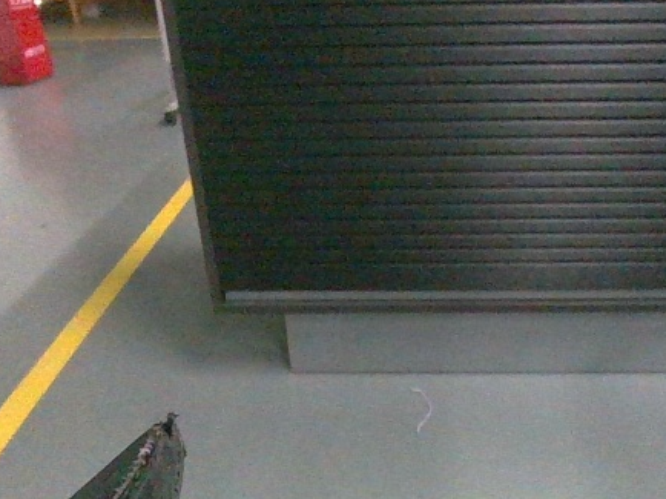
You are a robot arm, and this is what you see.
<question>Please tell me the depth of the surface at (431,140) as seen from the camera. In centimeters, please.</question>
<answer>The estimated depth of the surface at (431,140) from the camera is 79.7 cm.</answer>
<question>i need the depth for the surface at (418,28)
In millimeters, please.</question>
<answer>Relative to the camera, the surface at (418,28) sits at a depth of 747 mm.</answer>
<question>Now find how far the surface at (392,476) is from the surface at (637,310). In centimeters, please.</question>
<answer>The real-world distance between the surface at (637,310) and the surface at (392,476) is approximately 42.6 cm.</answer>
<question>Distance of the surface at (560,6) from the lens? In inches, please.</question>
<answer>Relative to the camera, the surface at (560,6) sits at a depth of 28.4 in.</answer>
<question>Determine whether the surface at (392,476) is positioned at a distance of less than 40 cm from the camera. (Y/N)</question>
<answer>N</answer>
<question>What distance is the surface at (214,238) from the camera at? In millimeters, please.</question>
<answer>Along the camera's viewing axis, the surface at (214,238) is 897 mm out.</answer>
